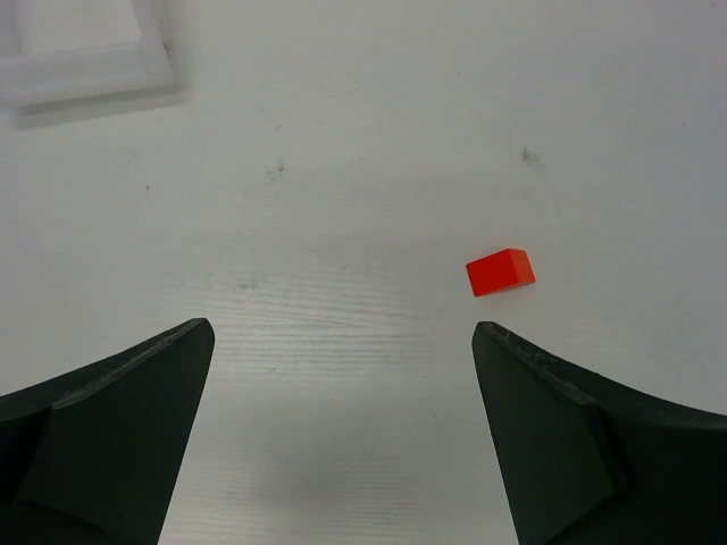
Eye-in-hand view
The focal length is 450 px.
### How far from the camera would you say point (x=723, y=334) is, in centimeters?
32.7 cm from the camera.

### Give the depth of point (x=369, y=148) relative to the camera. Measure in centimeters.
Roughly 33.6 cm.

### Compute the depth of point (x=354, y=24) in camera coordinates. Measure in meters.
The camera is 0.358 m from point (x=354, y=24).

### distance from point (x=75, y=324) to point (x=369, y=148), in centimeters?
It comes to 23.9 cm.

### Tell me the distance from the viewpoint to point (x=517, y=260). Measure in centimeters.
Depth: 30.7 cm.

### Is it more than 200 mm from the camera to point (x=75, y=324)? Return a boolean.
True

